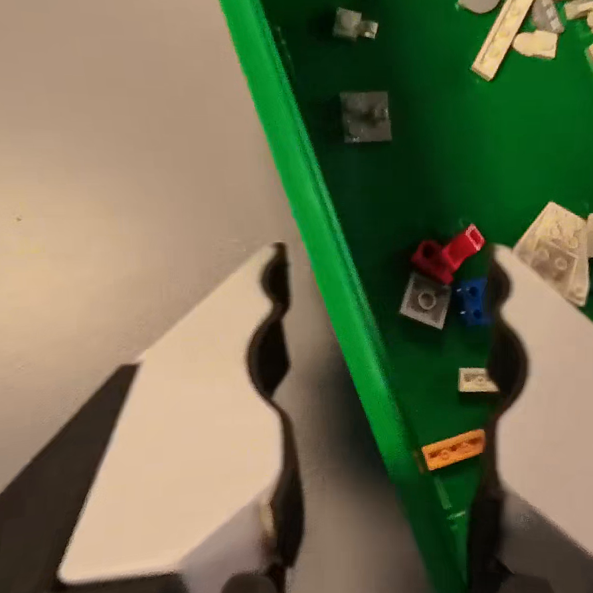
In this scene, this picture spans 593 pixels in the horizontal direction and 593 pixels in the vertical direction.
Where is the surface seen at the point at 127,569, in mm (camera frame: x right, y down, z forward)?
(-18, 32, 66)

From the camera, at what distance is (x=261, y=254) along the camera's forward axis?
0.127m

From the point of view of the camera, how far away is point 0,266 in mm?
185

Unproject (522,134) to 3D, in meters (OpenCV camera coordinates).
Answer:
(0.081, -0.058, 0.179)

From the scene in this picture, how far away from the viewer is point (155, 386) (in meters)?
0.093

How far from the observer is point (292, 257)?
18.5cm

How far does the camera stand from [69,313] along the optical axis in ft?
0.612

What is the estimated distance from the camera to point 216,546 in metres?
0.067

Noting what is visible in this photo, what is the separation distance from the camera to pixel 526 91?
178 mm

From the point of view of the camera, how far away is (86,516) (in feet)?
0.240

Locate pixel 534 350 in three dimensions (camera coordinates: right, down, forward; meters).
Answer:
(0.043, 0.010, 0.090)

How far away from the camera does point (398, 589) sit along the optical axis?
19.5cm
